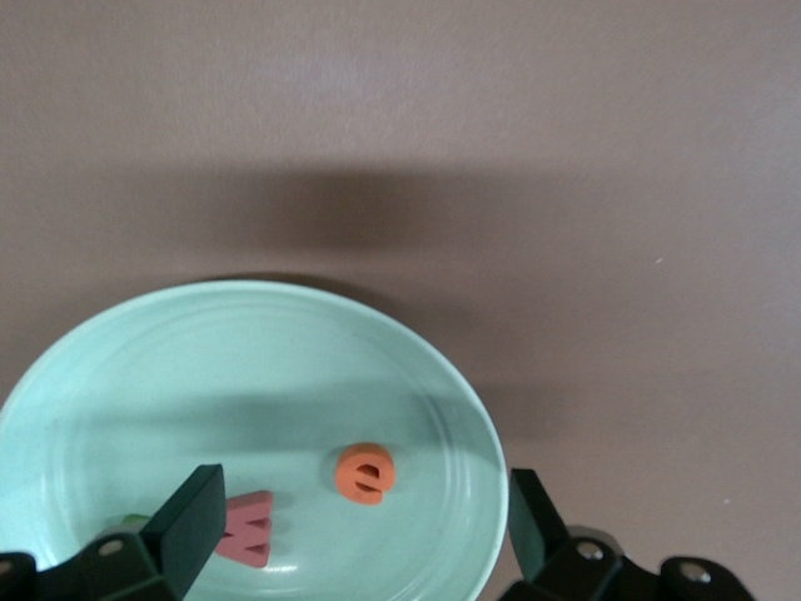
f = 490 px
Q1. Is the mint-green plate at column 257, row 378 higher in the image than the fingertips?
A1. Yes.

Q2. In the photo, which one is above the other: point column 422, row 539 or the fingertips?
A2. The fingertips appear above point column 422, row 539 in the photo.

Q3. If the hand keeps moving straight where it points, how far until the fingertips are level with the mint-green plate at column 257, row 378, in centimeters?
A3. Still 3 centimeters.

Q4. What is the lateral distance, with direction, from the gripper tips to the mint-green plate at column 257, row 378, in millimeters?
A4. That's 48 millimeters to the left.

